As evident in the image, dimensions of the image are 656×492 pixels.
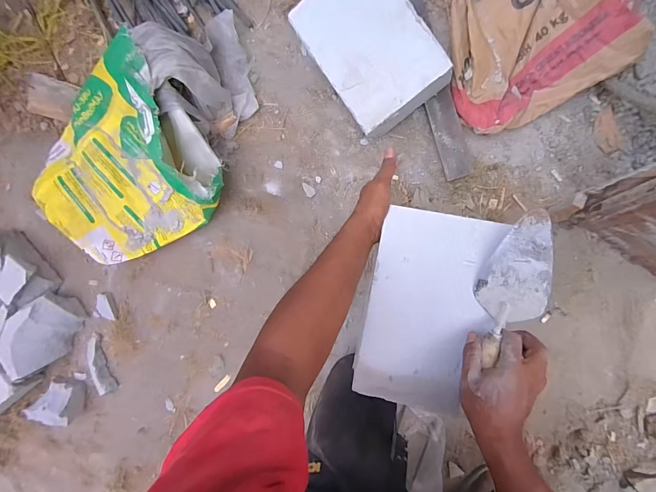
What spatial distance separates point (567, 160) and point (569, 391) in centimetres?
51.7

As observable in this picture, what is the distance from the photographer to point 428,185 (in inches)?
31.22

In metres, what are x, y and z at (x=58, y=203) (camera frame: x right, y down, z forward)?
(-0.658, -0.103, 0.836)

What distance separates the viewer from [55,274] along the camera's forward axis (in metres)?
0.935

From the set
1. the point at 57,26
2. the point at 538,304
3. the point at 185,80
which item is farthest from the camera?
the point at 57,26

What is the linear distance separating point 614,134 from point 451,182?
0.351m

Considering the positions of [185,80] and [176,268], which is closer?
[185,80]

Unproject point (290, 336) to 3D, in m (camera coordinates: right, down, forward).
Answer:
(-0.043, 0.103, 0.391)

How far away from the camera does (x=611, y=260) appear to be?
744 mm

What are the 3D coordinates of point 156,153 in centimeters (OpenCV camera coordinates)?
(-33.6, -18.1, 66.9)

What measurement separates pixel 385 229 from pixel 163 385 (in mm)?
765

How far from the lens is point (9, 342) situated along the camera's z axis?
33.64 inches

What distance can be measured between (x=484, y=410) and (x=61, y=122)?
1.144 meters

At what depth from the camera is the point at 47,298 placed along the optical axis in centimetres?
86.7

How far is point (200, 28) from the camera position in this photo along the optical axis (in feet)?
2.733

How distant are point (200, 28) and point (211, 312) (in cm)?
70.4

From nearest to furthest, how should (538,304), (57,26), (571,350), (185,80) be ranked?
1. (538,304)
2. (185,80)
3. (571,350)
4. (57,26)

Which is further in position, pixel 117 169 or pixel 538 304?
pixel 117 169

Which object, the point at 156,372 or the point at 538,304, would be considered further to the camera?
the point at 156,372

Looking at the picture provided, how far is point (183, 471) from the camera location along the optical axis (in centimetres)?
24.8

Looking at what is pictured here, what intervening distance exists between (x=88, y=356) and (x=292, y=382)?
0.836 metres

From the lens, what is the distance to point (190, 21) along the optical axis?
83.0 cm

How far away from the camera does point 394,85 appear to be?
0.661 metres
